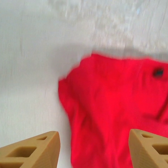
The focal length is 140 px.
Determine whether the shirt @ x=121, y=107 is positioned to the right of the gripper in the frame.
yes
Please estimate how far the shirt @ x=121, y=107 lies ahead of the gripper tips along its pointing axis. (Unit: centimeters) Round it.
10 cm
